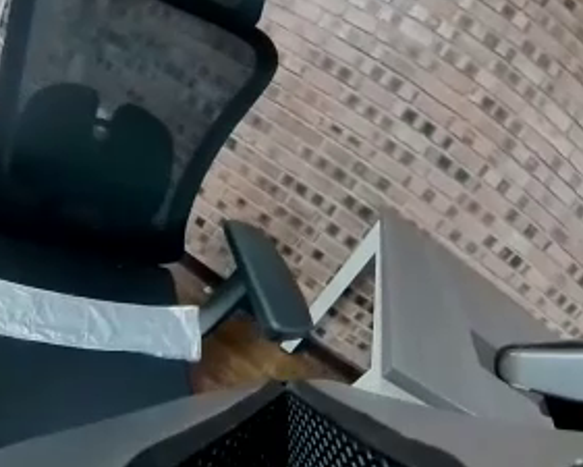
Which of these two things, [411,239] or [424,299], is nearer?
[424,299]

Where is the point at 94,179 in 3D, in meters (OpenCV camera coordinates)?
(-0.366, -0.097, 0.519)

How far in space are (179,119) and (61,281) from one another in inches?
14.70

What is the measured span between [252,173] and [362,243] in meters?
0.48

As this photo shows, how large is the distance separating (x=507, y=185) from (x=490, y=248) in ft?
0.75

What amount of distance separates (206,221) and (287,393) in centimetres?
122.2

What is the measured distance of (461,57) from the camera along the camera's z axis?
2.731 feet

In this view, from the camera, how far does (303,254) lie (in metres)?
1.20

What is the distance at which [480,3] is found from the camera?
75.5 cm

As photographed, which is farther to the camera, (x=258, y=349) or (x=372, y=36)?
(x=258, y=349)

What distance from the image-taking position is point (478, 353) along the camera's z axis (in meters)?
0.49

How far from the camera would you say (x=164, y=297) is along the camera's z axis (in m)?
0.61

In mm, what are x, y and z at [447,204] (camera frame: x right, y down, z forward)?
(532, -96, 1000)

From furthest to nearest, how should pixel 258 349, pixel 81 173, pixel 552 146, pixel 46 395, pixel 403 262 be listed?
1. pixel 258 349
2. pixel 552 146
3. pixel 403 262
4. pixel 81 173
5. pixel 46 395

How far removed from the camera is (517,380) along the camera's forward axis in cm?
16.7

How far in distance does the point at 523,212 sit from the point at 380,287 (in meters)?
0.77

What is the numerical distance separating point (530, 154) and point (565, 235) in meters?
0.34

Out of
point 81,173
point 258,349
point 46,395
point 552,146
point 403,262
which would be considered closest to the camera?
point 46,395

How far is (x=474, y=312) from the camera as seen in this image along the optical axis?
0.66 meters

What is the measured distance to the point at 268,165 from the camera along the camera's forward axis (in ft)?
3.67

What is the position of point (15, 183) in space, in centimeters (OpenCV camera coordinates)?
(-49.8, -8.4, 45.2)

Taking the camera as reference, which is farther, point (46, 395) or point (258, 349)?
point (258, 349)

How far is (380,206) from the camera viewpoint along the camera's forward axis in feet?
3.49
